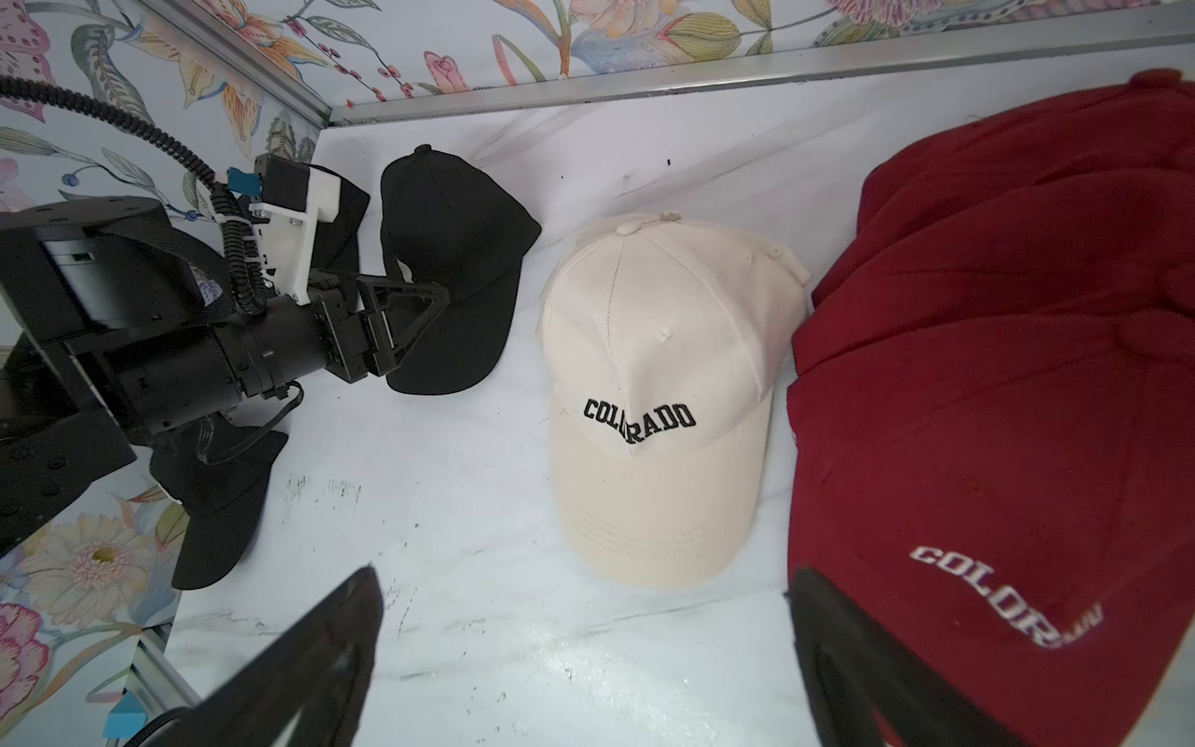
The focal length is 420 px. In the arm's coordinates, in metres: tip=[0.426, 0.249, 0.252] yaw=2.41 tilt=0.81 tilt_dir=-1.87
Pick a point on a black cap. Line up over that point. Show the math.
Black cap: at (458, 229)
Spot straight below the gripper: (710, 517)
Error right in the picture ≈ -0.203 m
Error up in the picture ≈ 0.228 m
Picture right, in the arm's axes = (cos(yaw), sin(yaw)) = (cos(2.41), sin(2.41)) = (-0.744, 0.668)
Picture up, in the arm's axes = (-sin(yaw), cos(yaw)) = (-0.668, -0.744)
Move = error right * picture right + error up * picture up = -0.203 * (-0.744, 0.668) + 0.228 * (-0.668, -0.744) = (-0.001, -0.305) m
Goal = tip + move = (0.426, 0.249) + (-0.001, -0.305) = (0.425, -0.056) m
Length of the move = sqrt((-0.001)^2 + (-0.305)^2) = 0.305 m
Already lined up (within 0.02 m)? 0.305 >= 0.02, so no
